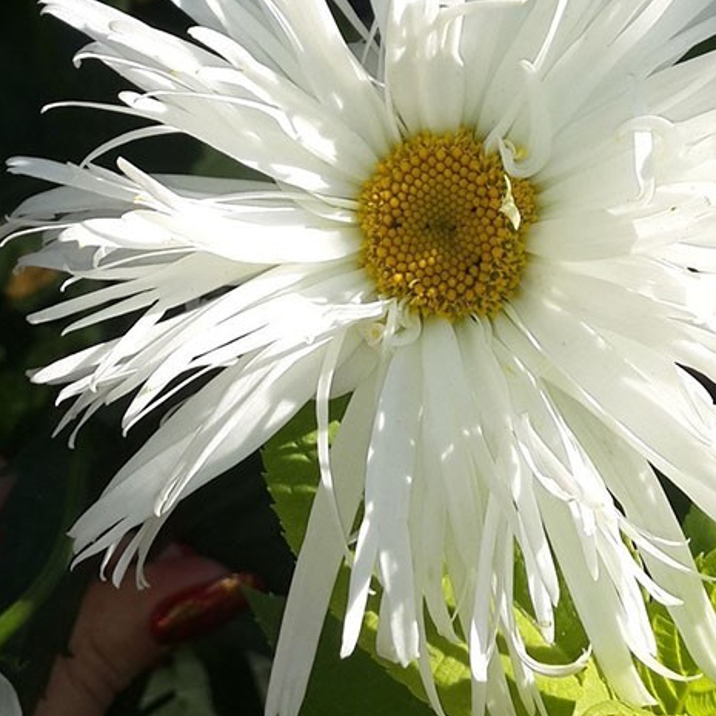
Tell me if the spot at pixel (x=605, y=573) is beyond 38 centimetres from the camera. no
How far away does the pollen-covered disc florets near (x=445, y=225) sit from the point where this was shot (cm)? Looks like 23.7 centimetres.
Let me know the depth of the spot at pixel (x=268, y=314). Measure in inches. Close to 8.9 inches.
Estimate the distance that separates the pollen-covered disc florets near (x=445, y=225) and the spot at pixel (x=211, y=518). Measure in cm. Looks like 7.7 centimetres.
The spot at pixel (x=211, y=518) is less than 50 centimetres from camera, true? yes
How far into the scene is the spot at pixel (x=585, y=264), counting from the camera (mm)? 229 millimetres, roughly.
